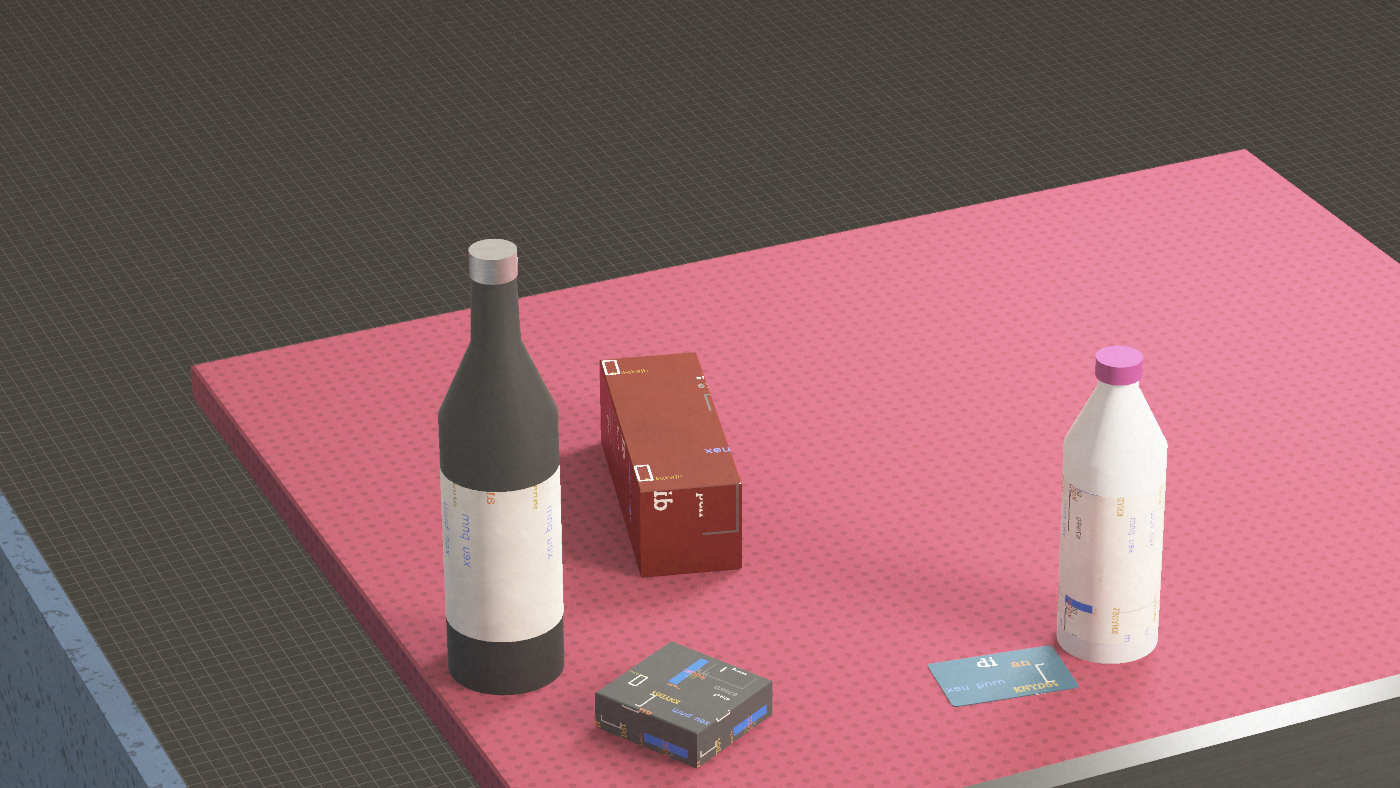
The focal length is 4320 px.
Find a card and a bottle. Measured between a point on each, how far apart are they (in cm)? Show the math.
Card: at (1002, 676), depth ≈ 279.5 cm
Bottle: at (1112, 518), depth ≈ 275.8 cm
Gap in the image plane ≈ 12.4 cm
Depth gap = 279.5 - 275.8 = 3.7 cm
Total distance = √(gap in the image plane² + depth gap²) = √(12.4² + 3.7²) = 12.9 cm
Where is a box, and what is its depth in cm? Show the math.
Location: (683, 704)
Edge pixels: (617, 678), (749, 730)
Size in pixels = √((749 - 617)² + (730 - 678)²) = 142 px
Actual size ≈ 9.1 cm
Depth = focal length × actual size / size in pixels = 4320 × 9.1 / 142 = 276.8 cm
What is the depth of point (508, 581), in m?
2.741
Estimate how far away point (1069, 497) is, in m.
2.772
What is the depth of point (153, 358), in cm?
512.2
